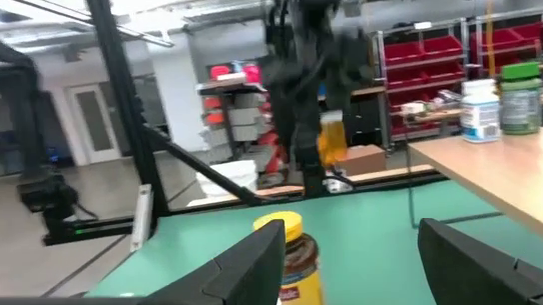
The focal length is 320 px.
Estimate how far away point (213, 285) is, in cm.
6.2
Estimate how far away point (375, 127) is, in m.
3.832
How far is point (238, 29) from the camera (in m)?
4.657
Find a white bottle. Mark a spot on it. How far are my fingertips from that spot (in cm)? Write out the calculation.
Where the fingertips would meet: pixel (351, 230), depth ≈ 10.9 cm
White bottle: pixel (480, 103), depth ≈ 41.0 cm
Ahead = object depth − fingertip depth = 41.0 − 10.9 = 30.1 cm
Right of the fingertips ≈ 19.4 cm
Down from the fingertips ≈ -11.1 cm
Distance = √(ahead² + right² + down²) = √(30.1² + 19.4² + (-11.1)²) = 37.5 cm
